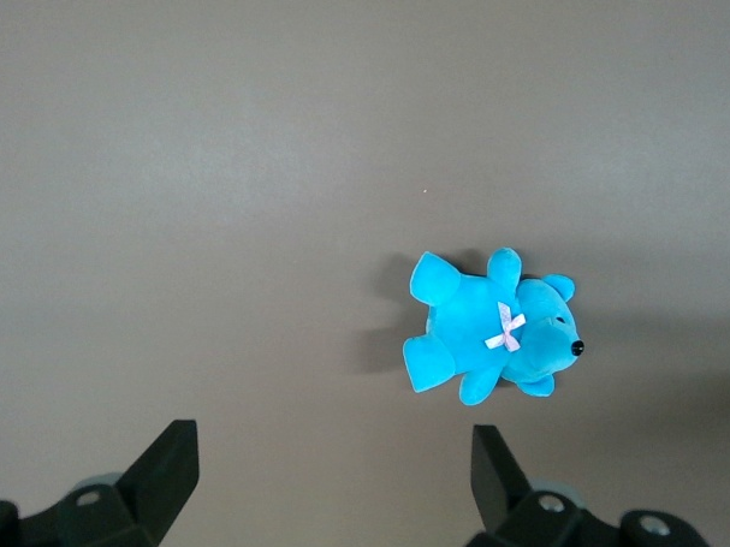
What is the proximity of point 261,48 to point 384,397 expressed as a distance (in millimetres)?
429

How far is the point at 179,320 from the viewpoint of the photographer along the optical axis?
566mm

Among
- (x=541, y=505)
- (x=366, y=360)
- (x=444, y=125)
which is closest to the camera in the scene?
(x=541, y=505)

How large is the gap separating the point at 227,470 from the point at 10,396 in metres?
0.294

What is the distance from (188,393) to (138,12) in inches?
17.54

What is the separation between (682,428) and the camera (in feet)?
1.855

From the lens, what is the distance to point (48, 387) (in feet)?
1.929

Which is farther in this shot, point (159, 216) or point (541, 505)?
point (159, 216)

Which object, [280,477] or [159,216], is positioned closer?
[159,216]

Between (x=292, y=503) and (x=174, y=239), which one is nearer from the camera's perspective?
(x=174, y=239)

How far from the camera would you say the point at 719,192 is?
0.524 metres

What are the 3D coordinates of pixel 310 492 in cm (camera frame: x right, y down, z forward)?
(-7.0, 28.3, 59.9)

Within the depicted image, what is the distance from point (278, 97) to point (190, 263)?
8.62 inches

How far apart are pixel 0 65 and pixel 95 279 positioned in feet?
0.856

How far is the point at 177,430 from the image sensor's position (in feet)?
0.438

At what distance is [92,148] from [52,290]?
181 millimetres

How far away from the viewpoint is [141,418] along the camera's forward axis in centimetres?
59.2

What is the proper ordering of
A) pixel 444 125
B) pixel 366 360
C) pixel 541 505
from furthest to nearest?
pixel 366 360, pixel 444 125, pixel 541 505

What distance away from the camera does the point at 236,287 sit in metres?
0.558

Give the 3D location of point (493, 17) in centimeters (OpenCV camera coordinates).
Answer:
(13.9, -27.6, 50.1)

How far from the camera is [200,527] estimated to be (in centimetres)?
61.5

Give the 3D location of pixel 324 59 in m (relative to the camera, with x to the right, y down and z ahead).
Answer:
(-0.045, -0.236, 0.515)

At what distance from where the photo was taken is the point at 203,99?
1.726 ft
